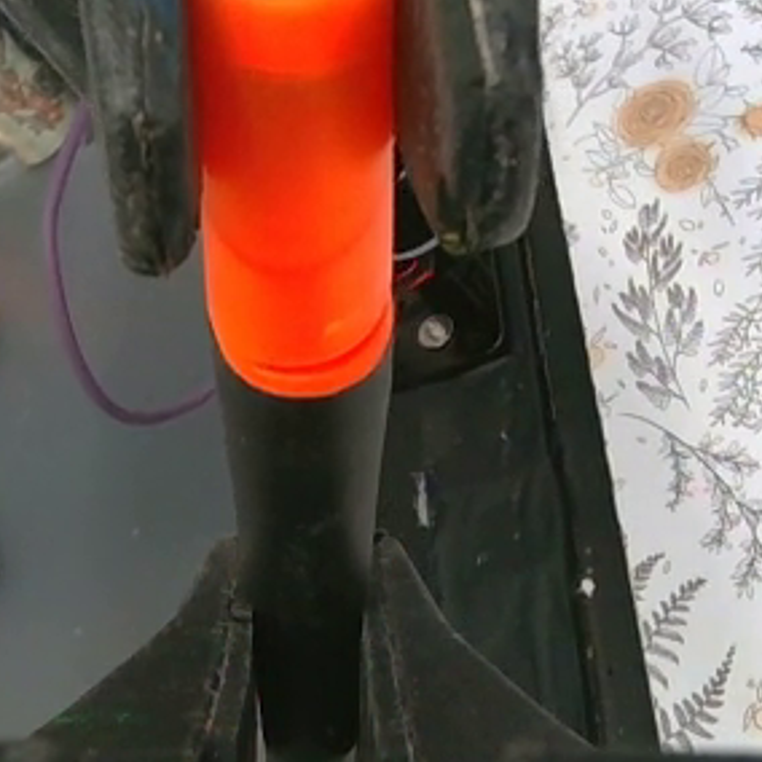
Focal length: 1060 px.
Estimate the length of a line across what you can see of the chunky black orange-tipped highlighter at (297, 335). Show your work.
Real size ≈ 1.5 cm
Edges: (215, 335), (390, 335)
Size in the image = 390 - 215 = 175 px
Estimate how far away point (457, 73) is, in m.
0.07
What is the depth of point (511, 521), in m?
0.47
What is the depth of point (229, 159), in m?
0.07
